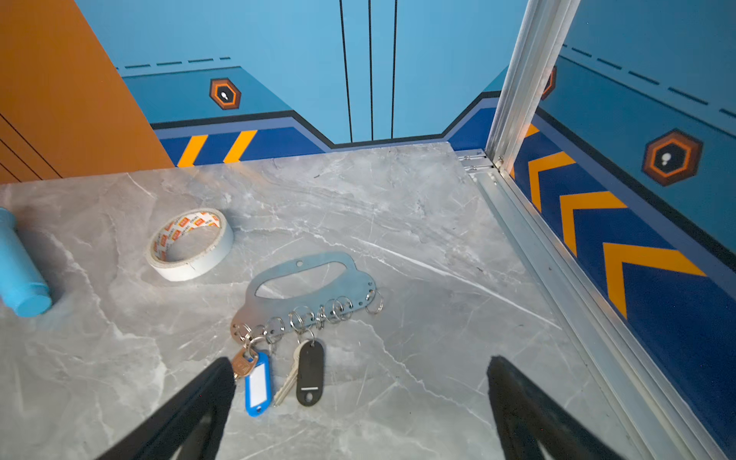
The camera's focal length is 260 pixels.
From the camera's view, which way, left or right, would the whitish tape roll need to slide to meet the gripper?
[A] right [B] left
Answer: A
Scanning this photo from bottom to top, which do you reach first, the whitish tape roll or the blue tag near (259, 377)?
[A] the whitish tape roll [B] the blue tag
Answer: B
